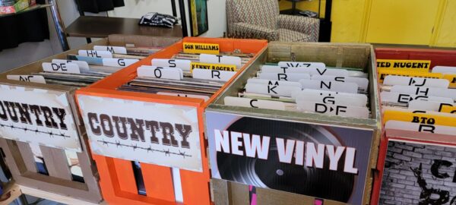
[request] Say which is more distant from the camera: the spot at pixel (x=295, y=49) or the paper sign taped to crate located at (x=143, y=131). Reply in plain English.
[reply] The spot at pixel (x=295, y=49) is farther.
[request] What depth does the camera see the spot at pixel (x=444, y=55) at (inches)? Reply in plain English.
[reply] Roughly 46.4 inches.
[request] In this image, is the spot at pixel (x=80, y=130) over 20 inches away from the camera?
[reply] yes
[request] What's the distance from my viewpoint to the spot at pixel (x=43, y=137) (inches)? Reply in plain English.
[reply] The depth is 43.6 inches.
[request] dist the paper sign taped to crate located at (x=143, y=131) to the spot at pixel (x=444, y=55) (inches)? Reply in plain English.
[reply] Approximately 34.0 inches.
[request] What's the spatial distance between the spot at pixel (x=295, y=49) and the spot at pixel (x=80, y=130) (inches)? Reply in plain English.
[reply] ~27.2 inches
